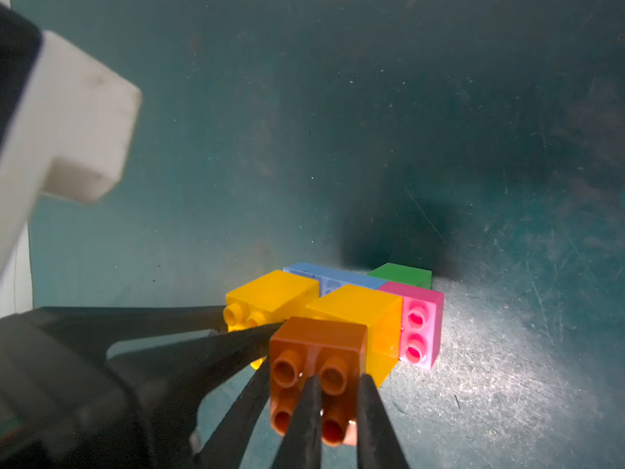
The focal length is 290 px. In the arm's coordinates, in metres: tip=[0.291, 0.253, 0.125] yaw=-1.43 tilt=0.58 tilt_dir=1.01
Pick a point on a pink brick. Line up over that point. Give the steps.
Pink brick: pixel (421, 323)
Spot straight below the gripper: (332, 395)
Error right in the image ≈ 0.019 m
Error up in the image ≈ 0.007 m
Image right, in the arm's axes = (cos(yaw), sin(yaw)) = (cos(-1.43), sin(-1.43)) = (0.140, -0.990)
Image up, in the arm's axes = (-sin(yaw), cos(yaw)) = (0.990, 0.140)
Move = error right · image right + error up · image up = 0.019 · (0.140, -0.990) + 0.007 · (0.990, 0.140) = (0.010, -0.018) m
Goal = tip + move = (0.291, 0.253) + (0.010, -0.018) = (0.301, 0.235) m
Length of the move = √(0.010² + (-0.018)²) = 0.021 m
Already lined up (within 0.02 m)? 0.021 ≥ 0.02, so no
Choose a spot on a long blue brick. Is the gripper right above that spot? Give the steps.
Long blue brick: pixel (332, 278)
Spot straight below the gripper: (332, 395)
Error right in the image ≈ -0.031 m
Error up in the image ≈ 0.019 m
Image right, in the arm's axes = (cos(yaw), sin(yaw)) = (cos(-1.43), sin(-1.43)) = (0.140, -0.990)
Image up, in the arm's axes = (-sin(yaw), cos(yaw)) = (0.990, 0.140)
Move = error right · image right + error up · image up = -0.031 · (0.140, -0.990) + 0.019 · (0.990, 0.140) = (0.014, 0.033) m
Goal = tip + move = (0.291, 0.253) + (0.014, 0.033) = (0.305, 0.286) m
Length of the move = √(0.014² + 0.033²) = 0.036 m
Lined up (within 0.02 m)? 0.036 ≥ 0.02, so no
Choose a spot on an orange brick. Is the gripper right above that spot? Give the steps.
Orange brick: pixel (315, 348)
Spot straight below the gripper: (332, 395)
Error right in the image ≈ -0.005 m
Error up in the image ≈ 0.017 m
Image right, in the arm's axes = (cos(yaw), sin(yaw)) = (cos(-1.43), sin(-1.43)) = (0.140, -0.990)
Image up, in the arm's axes = (-sin(yaw), cos(yaw)) = (0.990, 0.140)
Move = error right · image right + error up · image up = -0.005 · (0.140, -0.990) + 0.017 · (0.990, 0.140) = (0.016, 0.007) m
Goal = tip + move = (0.291, 0.253) + (0.016, 0.007) = (0.307, 0.260) m
Length of the move = √(0.016² + 0.007²) = 0.017 m
Lined up (within 0.02 m)? 0.017 < 0.02, so yes
